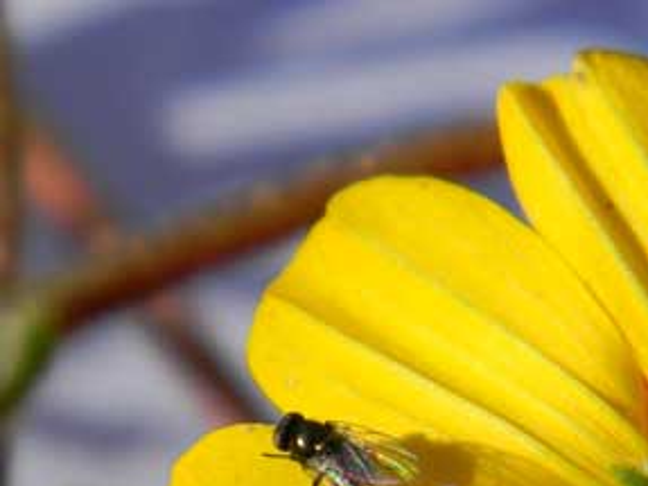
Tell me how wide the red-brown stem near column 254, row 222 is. about 2 millimeters
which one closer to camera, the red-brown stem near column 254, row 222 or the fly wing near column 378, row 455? the fly wing
